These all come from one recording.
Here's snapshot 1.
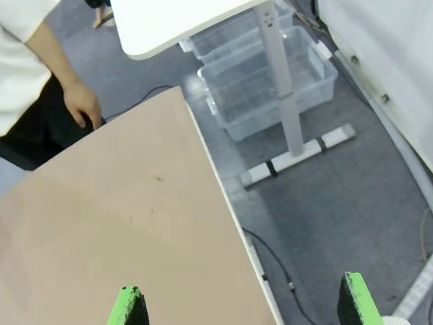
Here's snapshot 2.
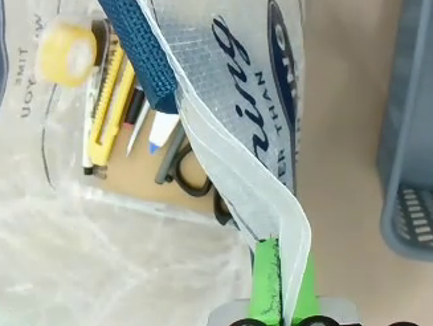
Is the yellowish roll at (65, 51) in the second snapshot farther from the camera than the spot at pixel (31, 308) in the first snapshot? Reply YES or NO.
NO.
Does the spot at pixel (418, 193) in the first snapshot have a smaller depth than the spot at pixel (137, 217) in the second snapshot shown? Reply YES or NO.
NO.
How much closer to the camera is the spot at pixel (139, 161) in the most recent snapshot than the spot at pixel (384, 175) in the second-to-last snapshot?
1.0 meters.
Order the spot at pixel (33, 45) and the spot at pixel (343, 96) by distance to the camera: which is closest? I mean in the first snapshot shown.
The spot at pixel (33, 45).
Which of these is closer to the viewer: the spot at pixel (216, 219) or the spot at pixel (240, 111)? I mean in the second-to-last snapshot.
The spot at pixel (216, 219).
